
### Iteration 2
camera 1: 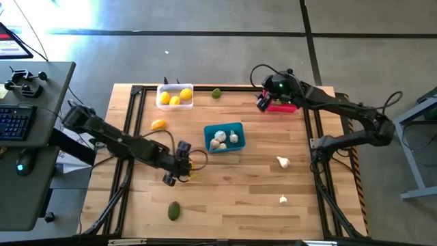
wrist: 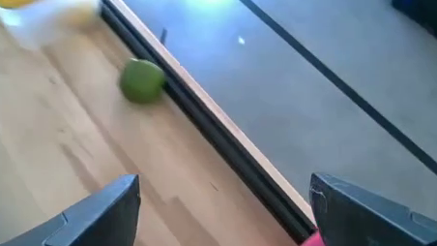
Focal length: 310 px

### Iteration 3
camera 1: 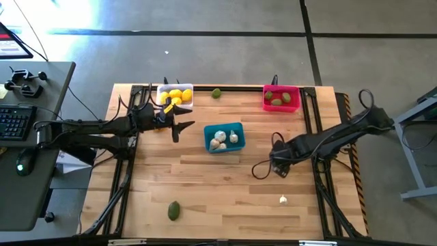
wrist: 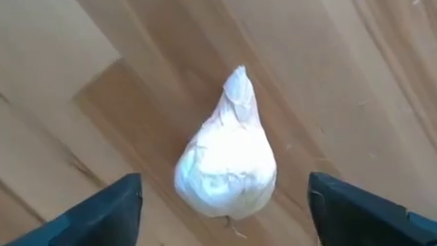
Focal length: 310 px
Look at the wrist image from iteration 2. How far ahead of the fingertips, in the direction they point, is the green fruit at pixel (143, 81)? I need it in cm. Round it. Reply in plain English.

The forward distance from the fingertips along the gripper's axis to the green fruit at pixel (143, 81) is 26 centimeters.

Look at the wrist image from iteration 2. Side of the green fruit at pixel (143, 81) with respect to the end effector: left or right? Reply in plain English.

To reach the green fruit at pixel (143, 81), the hand has to go left.

